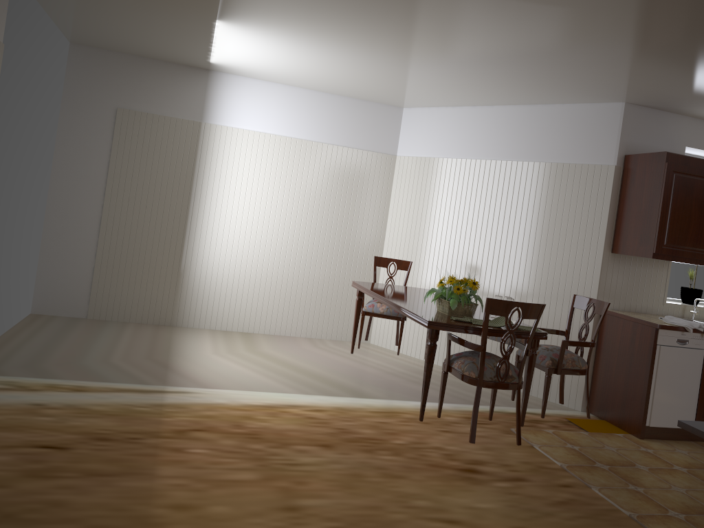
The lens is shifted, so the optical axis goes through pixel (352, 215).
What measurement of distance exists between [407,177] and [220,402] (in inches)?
124

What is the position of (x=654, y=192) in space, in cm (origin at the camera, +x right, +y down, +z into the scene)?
(221, -16, 444)

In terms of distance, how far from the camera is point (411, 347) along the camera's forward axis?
5901 millimetres

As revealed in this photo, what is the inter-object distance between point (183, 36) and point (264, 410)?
9.35ft

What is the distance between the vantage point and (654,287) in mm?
4906

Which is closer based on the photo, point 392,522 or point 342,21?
point 392,522

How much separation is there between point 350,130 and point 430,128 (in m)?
0.81

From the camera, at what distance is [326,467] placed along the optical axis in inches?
119

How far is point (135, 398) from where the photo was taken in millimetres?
3632

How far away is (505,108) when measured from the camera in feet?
18.0

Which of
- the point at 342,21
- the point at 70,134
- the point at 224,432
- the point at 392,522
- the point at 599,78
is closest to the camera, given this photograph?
the point at 392,522

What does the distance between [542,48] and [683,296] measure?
273 cm

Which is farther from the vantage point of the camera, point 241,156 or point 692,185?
point 241,156

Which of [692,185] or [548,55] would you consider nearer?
[548,55]

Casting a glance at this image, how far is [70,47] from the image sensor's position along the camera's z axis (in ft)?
17.9

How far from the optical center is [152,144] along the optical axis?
565 centimetres

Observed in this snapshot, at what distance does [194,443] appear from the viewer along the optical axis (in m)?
3.10

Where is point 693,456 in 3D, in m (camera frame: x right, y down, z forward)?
(2.25, 1.59, 4.00)

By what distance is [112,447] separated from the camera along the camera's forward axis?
115 inches

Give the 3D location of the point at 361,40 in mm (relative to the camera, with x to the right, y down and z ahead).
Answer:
(68, -1187, 4133)

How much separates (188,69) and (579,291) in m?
3.98

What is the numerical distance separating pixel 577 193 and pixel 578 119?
0.62 metres

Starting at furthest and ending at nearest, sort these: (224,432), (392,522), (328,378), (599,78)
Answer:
(328,378), (599,78), (224,432), (392,522)
